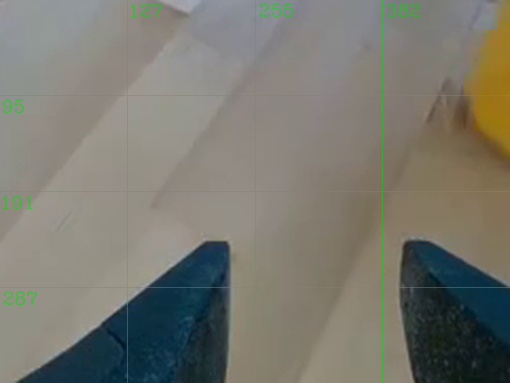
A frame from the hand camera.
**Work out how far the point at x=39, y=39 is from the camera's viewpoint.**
359mm

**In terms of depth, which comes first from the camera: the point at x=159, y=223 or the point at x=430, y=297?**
The point at x=430, y=297

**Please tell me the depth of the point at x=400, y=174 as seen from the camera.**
334mm

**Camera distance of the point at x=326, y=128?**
344mm

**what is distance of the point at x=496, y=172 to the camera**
339mm

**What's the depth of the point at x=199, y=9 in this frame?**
378mm

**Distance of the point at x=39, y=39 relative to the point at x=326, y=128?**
160mm

